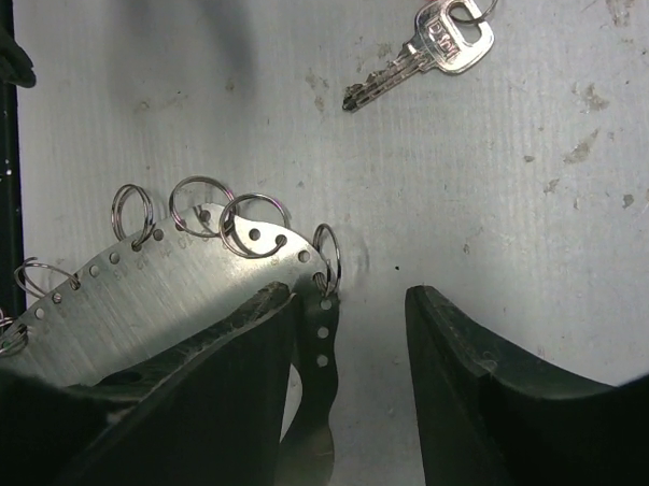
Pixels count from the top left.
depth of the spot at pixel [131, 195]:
0.18 m
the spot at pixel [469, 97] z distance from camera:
0.15 m
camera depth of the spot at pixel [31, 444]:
0.04 m
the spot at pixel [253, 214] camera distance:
0.17 m
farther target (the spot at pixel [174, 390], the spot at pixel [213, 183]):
the spot at pixel [213, 183]
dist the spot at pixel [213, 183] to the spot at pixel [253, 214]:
0.02 m
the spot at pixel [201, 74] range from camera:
0.17 m
